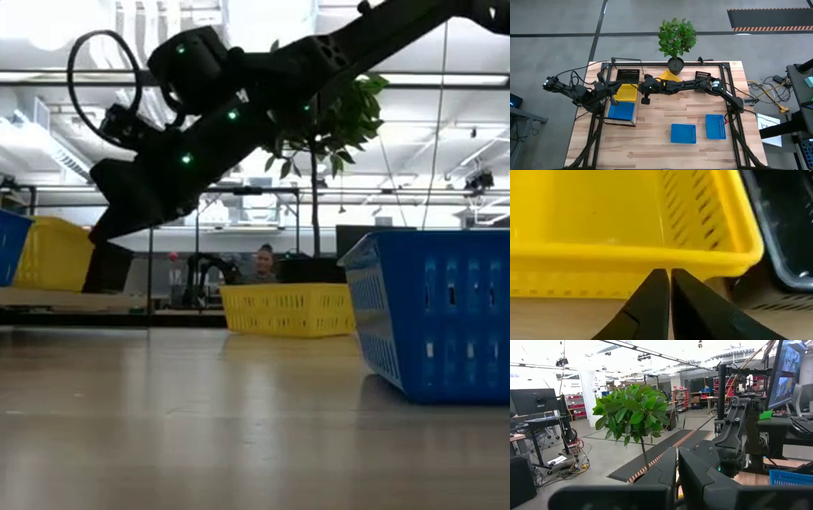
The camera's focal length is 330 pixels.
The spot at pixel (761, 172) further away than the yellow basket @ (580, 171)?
yes
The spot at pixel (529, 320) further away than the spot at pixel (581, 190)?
no
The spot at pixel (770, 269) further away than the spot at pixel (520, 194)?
no
